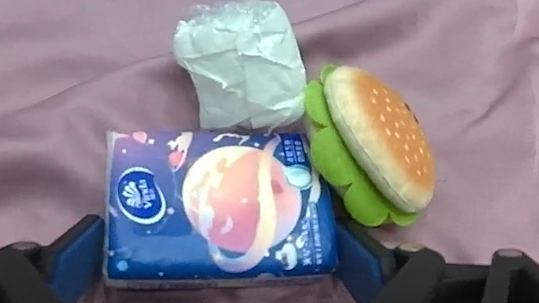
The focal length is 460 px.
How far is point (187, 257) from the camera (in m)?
0.123
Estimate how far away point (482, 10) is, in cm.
22.5
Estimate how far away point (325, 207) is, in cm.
13.6
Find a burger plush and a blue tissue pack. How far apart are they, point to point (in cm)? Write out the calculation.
Burger plush: pixel (368, 145), depth: about 13.6 cm
Blue tissue pack: pixel (201, 209), depth: about 13.0 cm
Offset across the image: about 5.4 cm
Depth offset = 13.6 - 13.0 = 0.6 cm
Straight-line distance = sqrt(offset across the image^2 + depth offset^2) = sqrt(5.4^2 + 0.6^2) = 5.4 cm
